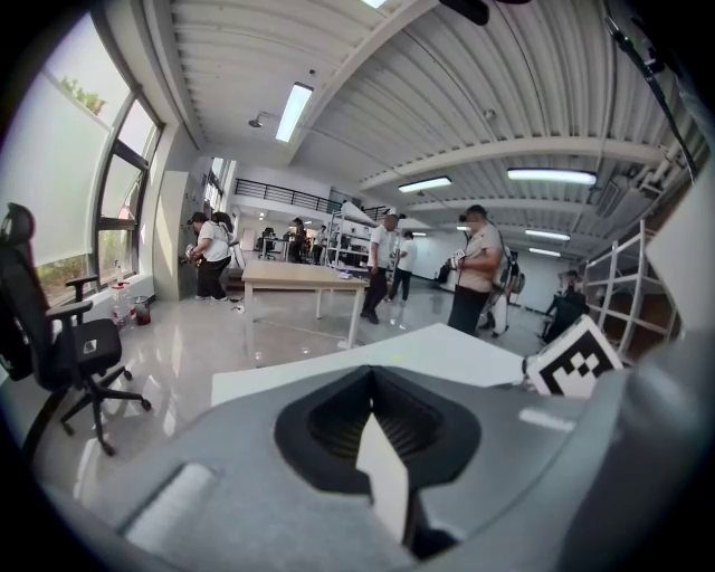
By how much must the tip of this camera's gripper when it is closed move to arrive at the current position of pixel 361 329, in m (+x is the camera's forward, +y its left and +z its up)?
(1.886, 0.036, -0.473)

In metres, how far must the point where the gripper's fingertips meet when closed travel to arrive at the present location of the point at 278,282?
1.059

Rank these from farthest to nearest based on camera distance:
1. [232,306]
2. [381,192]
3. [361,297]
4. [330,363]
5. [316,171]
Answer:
[381,192]
[316,171]
[232,306]
[361,297]
[330,363]

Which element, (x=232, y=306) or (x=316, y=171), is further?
(x=316, y=171)

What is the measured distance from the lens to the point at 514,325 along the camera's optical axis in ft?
9.782

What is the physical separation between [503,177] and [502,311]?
2.225m

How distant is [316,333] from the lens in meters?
1.732

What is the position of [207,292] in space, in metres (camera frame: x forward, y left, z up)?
(1.861, 2.199, -0.091)

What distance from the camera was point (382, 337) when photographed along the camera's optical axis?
1857 millimetres

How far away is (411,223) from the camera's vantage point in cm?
459.5

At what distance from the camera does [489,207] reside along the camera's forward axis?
9.529ft

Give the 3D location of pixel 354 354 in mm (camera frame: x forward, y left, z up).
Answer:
(396, 22, -170)

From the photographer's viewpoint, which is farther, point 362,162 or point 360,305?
point 362,162

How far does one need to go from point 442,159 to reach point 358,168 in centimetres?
169.4

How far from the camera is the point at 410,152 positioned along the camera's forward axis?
2158 mm

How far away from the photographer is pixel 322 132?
6.167ft

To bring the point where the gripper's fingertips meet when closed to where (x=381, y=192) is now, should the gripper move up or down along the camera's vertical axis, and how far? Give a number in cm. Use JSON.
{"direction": "up", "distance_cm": 235.7}

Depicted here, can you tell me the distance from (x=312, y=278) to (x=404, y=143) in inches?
93.14

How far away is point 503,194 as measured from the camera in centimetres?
252.4

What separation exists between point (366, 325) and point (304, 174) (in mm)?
3238

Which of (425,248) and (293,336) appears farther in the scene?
(425,248)

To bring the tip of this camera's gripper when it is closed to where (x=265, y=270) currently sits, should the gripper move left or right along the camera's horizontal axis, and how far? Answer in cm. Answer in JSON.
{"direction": "left", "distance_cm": 74.6}

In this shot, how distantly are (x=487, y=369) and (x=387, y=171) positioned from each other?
11.648 ft

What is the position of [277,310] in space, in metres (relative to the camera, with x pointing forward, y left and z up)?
(2.054, 1.130, -0.321)

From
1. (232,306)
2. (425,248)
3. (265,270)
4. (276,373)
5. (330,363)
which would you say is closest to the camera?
(276,373)

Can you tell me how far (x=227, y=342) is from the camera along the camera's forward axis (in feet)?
3.993

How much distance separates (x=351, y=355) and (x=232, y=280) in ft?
9.878
